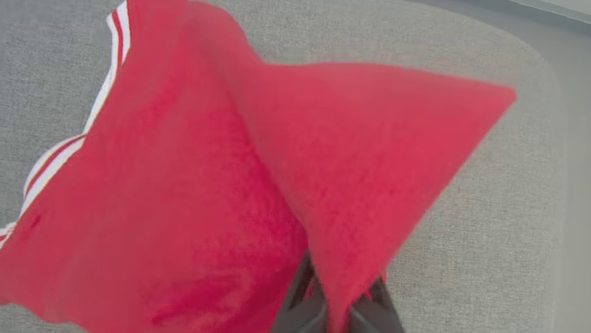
Could you estimate how far the spot at (20, 188) is from the camera, in cm? Answer in JSON.
=> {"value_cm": 22}
What's the distance to the spot at (83, 19) from the camera position, in cm? Answer in JSON.
=> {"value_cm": 25}
How far off is the spot at (459, 214) from whoever took this picture, in cm? Answer in JSON.
=> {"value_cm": 25}
From this vantage point, how far off is the spot at (56, 56), in cm? Answer in JSON.
=> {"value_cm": 24}
Which is closer to the camera if you compare the spot at (348, 28) and the spot at (11, 114)? Answer in JSON.
=> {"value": "spot at (11, 114)"}
How far away from the viewer does the spot at (63, 81) sit, in cm? Answer in JSON.
=> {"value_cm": 24}
